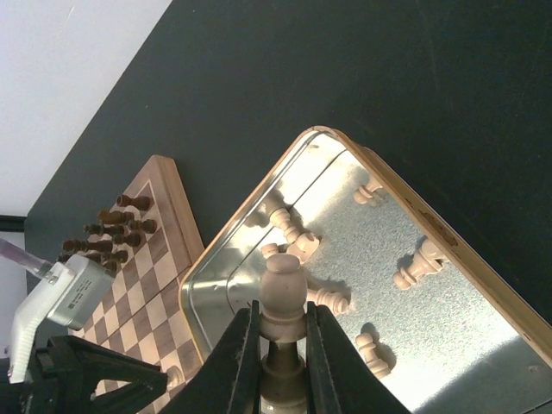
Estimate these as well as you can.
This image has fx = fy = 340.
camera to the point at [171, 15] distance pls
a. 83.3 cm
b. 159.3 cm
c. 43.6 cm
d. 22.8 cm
c. 43.6 cm
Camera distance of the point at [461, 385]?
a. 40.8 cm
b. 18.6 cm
b. 18.6 cm
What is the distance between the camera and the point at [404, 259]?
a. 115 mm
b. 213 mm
b. 213 mm
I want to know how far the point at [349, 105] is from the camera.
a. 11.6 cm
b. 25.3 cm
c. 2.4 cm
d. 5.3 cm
b. 25.3 cm
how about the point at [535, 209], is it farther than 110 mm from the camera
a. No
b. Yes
b. Yes
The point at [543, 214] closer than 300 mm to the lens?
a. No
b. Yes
b. Yes
